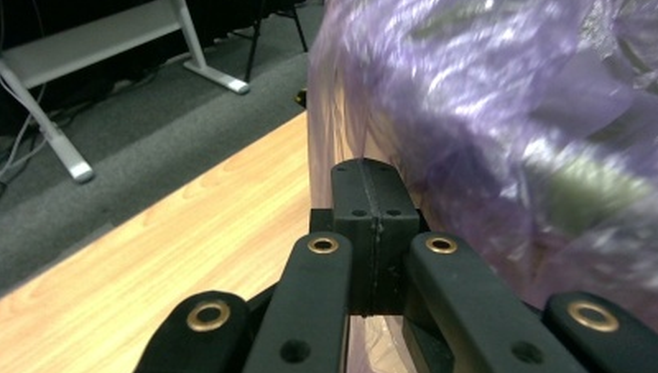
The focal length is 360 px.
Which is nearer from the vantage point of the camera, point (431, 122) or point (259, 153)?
point (431, 122)

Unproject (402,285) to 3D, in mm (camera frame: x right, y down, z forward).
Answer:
(18, 24, 87)

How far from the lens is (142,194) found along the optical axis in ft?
4.241

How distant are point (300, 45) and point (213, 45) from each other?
20.30 inches

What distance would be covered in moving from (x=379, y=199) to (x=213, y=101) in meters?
1.770

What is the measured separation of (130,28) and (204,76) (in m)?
0.382

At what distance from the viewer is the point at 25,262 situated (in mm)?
1116

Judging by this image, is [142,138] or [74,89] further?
[74,89]

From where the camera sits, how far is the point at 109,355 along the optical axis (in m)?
0.237

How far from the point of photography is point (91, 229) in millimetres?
1196

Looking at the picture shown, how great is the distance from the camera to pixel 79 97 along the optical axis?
5.684 ft

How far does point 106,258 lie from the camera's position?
29.5 centimetres

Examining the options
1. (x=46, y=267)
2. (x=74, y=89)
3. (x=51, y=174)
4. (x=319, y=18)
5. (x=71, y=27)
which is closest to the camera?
(x=46, y=267)

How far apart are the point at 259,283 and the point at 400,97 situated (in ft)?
0.666

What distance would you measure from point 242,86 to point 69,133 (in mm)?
792

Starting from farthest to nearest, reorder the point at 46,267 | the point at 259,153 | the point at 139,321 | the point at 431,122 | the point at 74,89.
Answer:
the point at 74,89 → the point at 46,267 → the point at 259,153 → the point at 139,321 → the point at 431,122

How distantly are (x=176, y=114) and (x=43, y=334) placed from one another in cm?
155.0

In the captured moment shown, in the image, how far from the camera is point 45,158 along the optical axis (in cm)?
148.1

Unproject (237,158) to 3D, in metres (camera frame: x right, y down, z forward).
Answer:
(-0.095, -0.029, 0.376)

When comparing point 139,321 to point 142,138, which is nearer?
point 139,321

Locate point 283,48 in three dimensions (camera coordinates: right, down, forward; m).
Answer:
(-0.261, -0.804, 2.075)

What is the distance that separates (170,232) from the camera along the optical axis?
0.310 m

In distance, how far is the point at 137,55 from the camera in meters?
1.866
